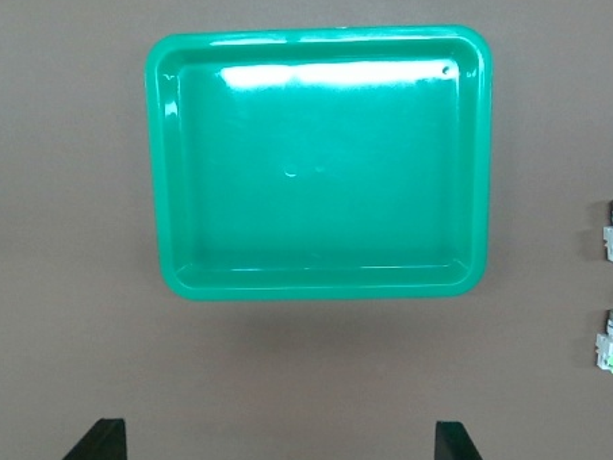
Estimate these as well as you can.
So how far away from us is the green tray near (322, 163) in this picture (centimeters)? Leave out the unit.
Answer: 54.1
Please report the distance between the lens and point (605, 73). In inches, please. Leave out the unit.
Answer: 20.2
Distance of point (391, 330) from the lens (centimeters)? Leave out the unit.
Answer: 57.2
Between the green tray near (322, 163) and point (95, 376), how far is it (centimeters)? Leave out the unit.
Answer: 35.4
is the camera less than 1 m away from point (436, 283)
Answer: yes
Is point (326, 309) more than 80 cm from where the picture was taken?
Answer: no
